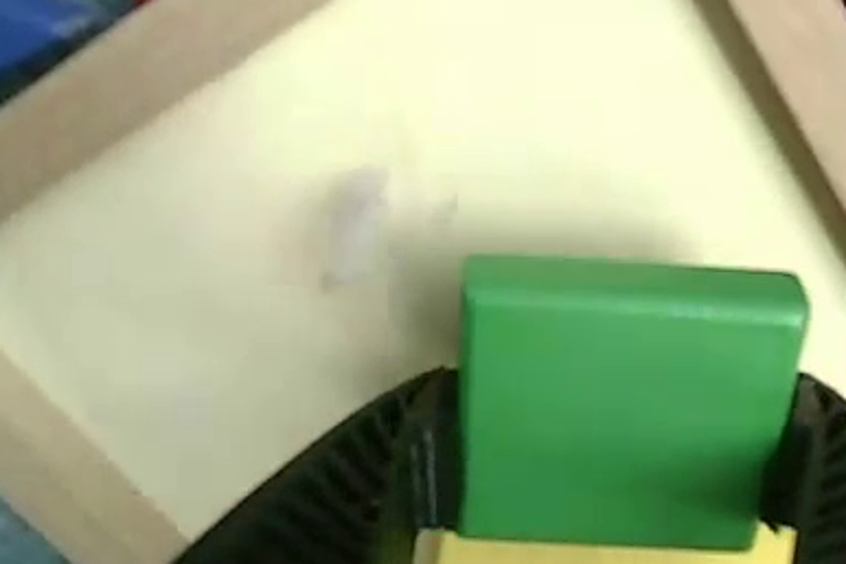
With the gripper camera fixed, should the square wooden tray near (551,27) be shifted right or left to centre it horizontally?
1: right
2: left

2

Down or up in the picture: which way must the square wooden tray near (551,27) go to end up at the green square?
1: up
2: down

2

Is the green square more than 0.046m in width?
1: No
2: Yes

1

